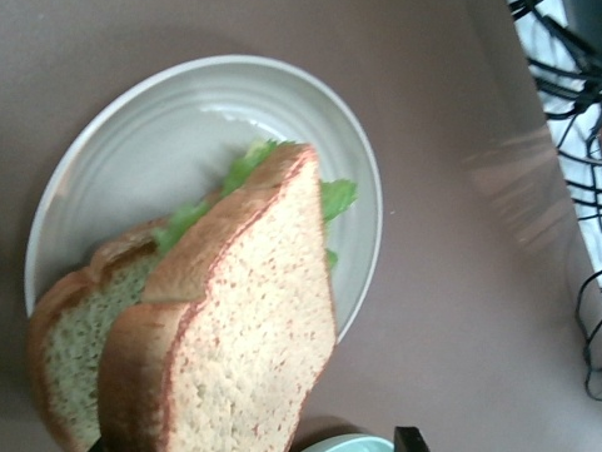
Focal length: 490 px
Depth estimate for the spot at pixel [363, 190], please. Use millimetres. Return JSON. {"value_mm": 301}
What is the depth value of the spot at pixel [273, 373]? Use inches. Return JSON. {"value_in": 6.8}
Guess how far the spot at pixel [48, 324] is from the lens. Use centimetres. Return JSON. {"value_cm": 18.2}
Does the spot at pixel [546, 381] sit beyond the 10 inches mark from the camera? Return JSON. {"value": true}
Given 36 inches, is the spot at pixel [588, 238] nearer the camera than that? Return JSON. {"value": true}
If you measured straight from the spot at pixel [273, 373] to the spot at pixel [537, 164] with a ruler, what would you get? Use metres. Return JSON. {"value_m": 0.401}
